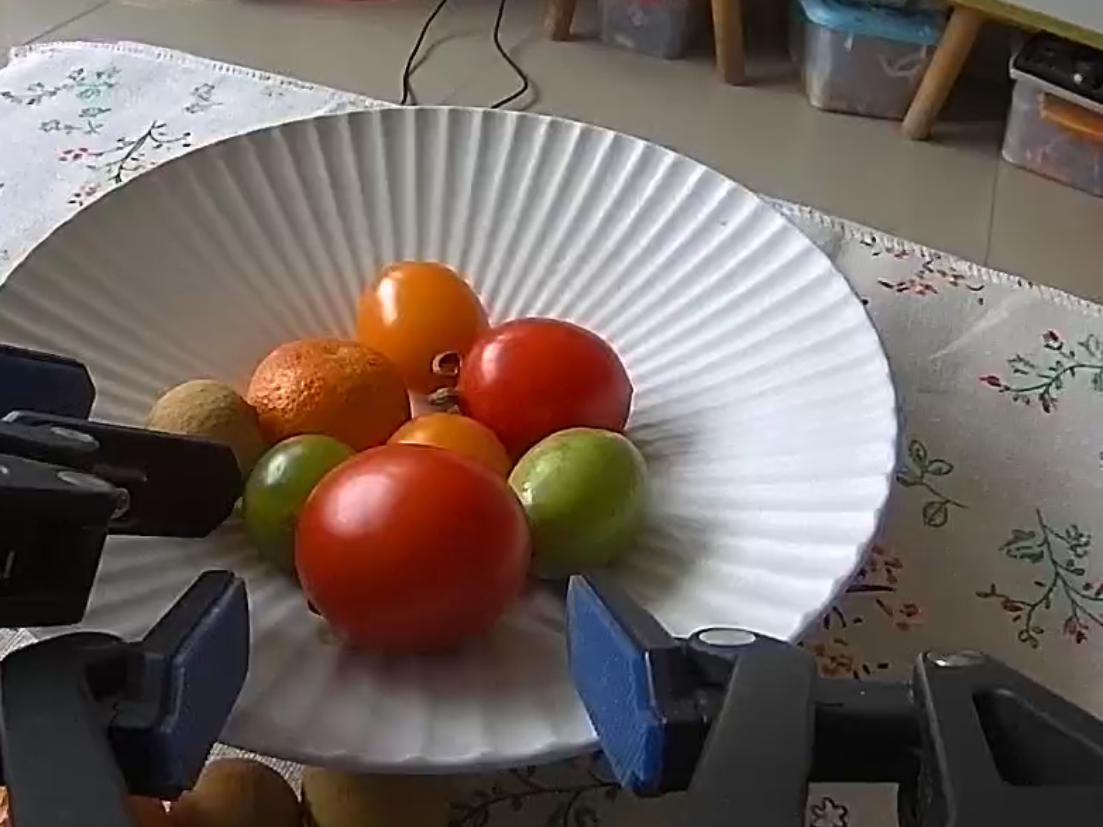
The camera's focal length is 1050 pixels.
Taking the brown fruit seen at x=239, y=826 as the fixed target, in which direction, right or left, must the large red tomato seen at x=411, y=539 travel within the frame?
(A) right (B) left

B

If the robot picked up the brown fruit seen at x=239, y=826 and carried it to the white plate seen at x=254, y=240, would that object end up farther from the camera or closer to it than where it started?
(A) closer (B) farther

B

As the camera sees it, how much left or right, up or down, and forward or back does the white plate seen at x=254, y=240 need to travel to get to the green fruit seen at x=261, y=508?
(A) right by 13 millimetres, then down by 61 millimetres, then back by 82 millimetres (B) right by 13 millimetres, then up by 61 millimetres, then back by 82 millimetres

A

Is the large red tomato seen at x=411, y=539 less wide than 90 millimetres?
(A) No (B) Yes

B

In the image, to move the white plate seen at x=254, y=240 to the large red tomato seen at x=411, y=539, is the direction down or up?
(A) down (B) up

A

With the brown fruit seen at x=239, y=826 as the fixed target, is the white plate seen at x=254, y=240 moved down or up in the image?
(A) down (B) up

A

